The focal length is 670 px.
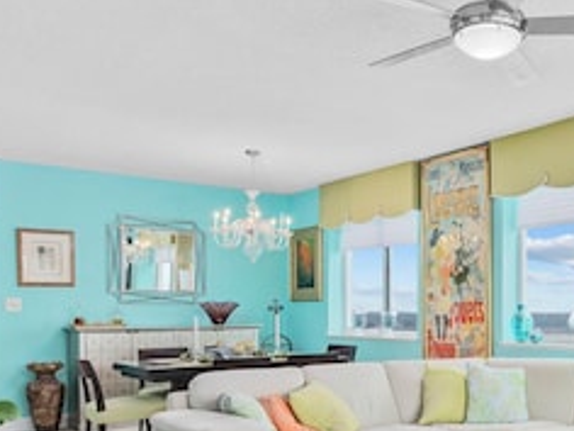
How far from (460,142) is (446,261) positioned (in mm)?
1047

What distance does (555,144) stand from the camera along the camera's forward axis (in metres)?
4.88

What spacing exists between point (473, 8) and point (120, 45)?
83.1 inches

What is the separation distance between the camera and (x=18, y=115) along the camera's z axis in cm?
557

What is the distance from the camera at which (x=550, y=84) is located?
4.11 m

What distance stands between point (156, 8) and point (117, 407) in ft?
9.86

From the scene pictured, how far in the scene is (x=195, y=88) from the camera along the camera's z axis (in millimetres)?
4683

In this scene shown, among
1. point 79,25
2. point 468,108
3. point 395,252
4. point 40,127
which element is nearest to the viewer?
point 79,25

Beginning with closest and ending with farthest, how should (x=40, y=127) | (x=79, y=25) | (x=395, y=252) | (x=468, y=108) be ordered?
(x=79, y=25) → (x=468, y=108) → (x=40, y=127) → (x=395, y=252)

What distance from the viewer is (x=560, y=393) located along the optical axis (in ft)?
13.4

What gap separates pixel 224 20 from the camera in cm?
359

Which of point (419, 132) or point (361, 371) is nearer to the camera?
point (361, 371)

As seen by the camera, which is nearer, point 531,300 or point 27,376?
point 531,300

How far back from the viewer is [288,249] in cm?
835

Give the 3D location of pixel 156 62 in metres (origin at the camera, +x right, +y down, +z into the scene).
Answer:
(-0.67, -0.83, 4.25)

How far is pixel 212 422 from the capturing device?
3.27m

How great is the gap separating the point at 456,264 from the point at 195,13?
316cm

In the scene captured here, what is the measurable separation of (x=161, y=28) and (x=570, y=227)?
3.19 metres

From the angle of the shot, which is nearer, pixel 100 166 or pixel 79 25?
pixel 79 25

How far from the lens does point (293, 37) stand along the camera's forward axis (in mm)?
3727

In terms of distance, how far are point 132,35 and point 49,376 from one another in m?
4.13

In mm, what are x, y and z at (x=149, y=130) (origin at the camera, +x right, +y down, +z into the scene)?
(-981, -613, 5751)

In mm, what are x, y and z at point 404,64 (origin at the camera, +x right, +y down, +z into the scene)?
(713, -864, 4003)
